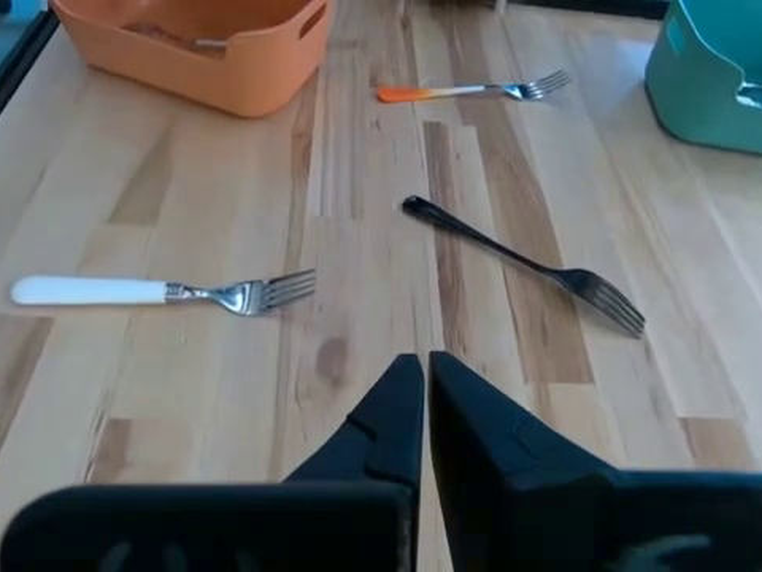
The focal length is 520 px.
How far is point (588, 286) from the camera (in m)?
0.33
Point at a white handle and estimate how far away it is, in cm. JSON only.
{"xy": [38, 291], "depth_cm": 28.9}
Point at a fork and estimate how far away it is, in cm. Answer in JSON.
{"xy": [254, 296], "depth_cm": 30.7}
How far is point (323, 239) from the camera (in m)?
0.34
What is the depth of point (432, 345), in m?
0.30
